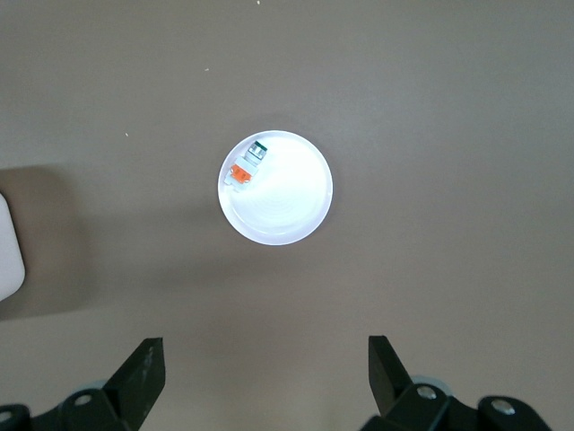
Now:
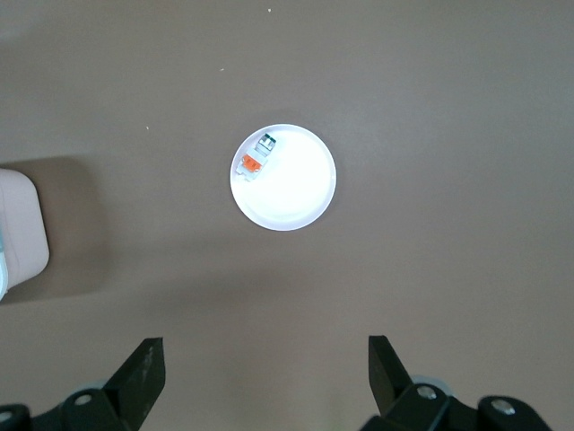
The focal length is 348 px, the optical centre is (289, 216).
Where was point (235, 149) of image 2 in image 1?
[223, 158]
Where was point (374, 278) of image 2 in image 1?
[373, 292]
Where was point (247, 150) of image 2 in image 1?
[236, 159]
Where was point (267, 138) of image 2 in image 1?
[257, 146]
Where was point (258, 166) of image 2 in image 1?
[248, 177]
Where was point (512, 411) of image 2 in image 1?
on the gripper
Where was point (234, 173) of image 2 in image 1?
[222, 184]
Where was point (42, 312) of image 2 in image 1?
[21, 331]
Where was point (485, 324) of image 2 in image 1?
[488, 337]
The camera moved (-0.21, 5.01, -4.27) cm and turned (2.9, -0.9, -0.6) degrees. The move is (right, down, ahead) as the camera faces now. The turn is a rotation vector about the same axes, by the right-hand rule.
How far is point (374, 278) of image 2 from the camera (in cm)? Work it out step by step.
In image 1: (373, 292)
Lens distortion: small
Without the rotation = (373, 292) rotated by (-2.9, 0.9, 0.6) degrees = (379, 312)
Shift in y = 312 - 278 = 34 px
Pixels from centre = 312 - 216 = 96 px
Depth = (focal length × move down - pixels from centre × move ahead) / shift = (348 × 5.01 - 96 × (-4.27)) / 34 = (1743.48 - (-409.92)) / 34 = 2153.4 / 34 = 63.3 cm
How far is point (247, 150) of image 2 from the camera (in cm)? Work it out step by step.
In image 1: (236, 159)
Lens distortion: small
Without the rotation = (236, 159) rotated by (-2.9, 0.9, 0.6) degrees = (242, 177)
Shift in y = 177 - 150 = 27 px
Pixels from centre = 177 - 216 = -39 px
Depth = (focal length × move down - pixels from centre × move ahead) / shift = (348 × 5.01 - (-39) × (-4.27)) / 27 = (1743.48 - 166.53) / 27 = 1576.95 / 27 = 58.4 cm
